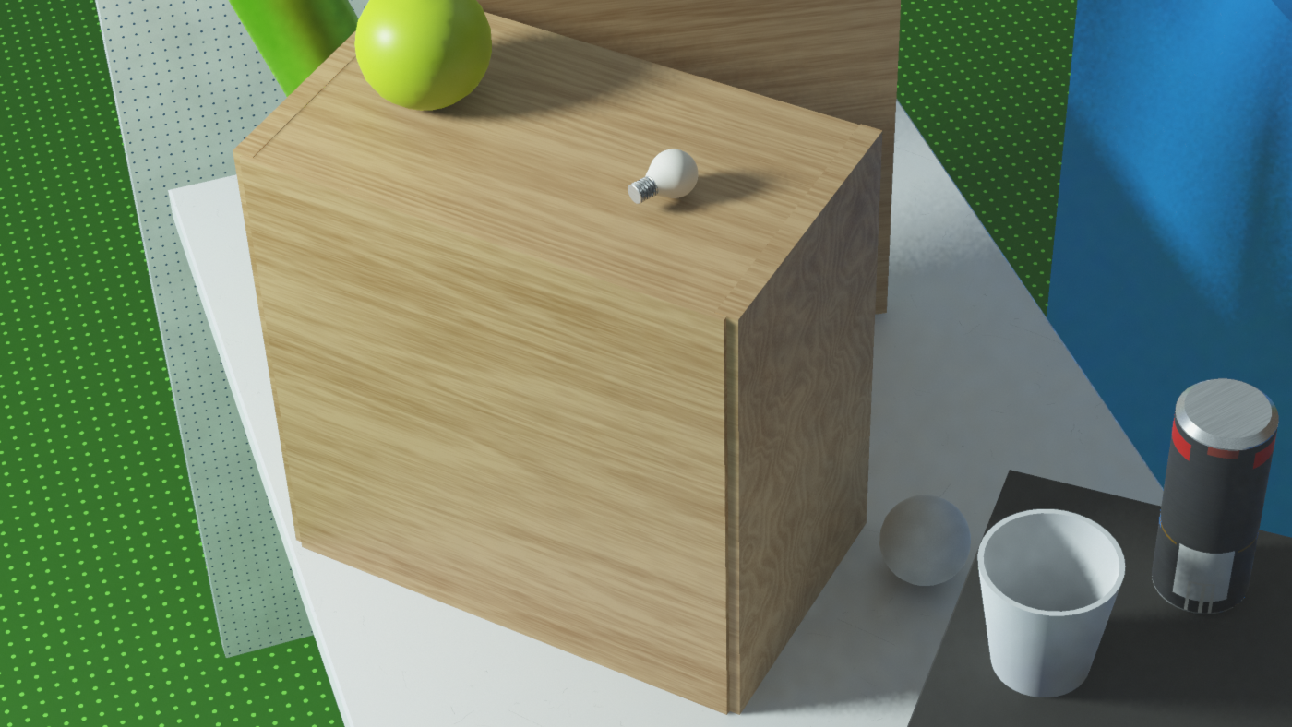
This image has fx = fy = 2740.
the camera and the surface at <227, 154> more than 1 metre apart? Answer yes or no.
yes
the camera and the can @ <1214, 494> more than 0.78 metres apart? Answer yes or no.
yes
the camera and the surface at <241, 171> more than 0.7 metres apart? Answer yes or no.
yes
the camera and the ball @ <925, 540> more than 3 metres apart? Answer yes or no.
no
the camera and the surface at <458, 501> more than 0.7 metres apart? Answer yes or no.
yes
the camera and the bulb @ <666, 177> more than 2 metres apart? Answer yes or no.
no
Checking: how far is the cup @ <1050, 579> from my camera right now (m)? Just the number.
1.48
